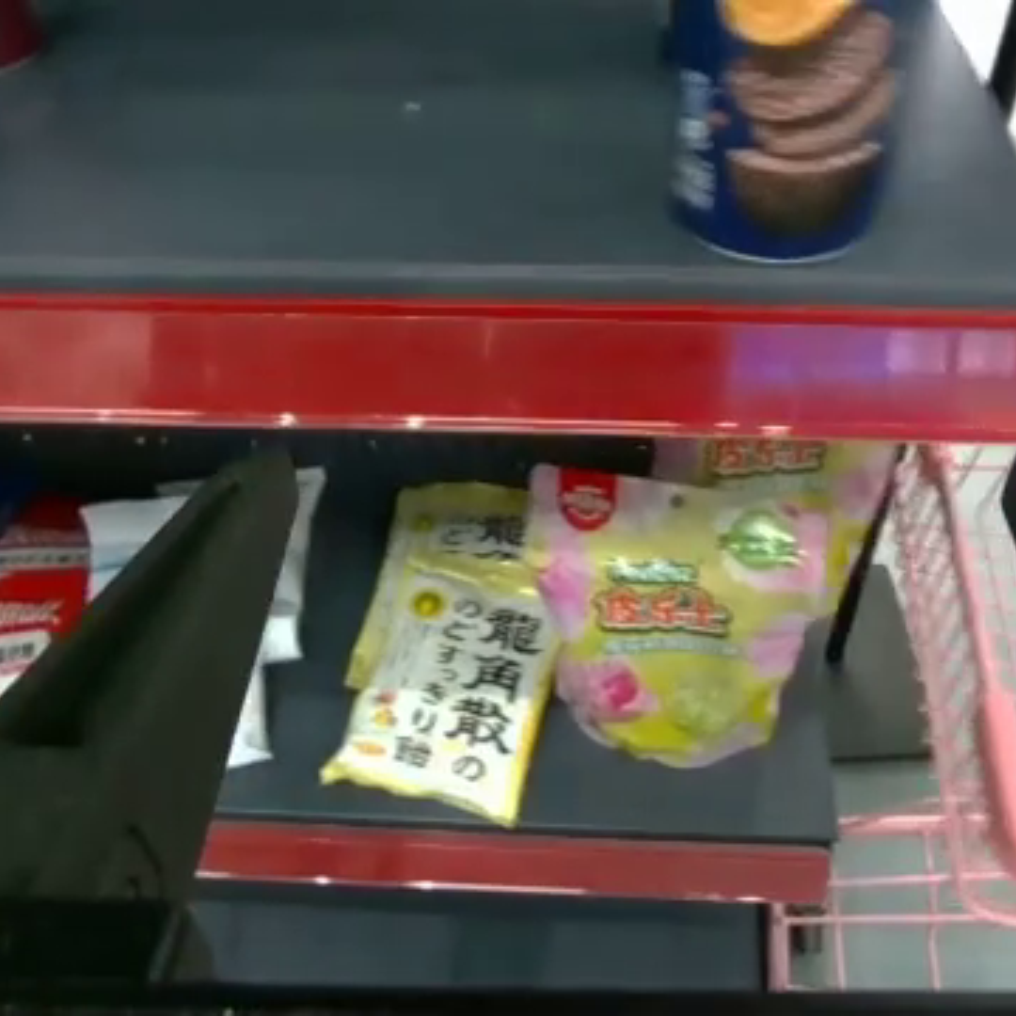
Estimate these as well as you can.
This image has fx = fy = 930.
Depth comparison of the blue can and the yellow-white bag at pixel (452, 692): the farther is the yellow-white bag.
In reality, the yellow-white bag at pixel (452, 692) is 120 mm wide.
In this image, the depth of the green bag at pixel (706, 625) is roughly 528 mm.
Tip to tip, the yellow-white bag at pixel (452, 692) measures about 174 mm.
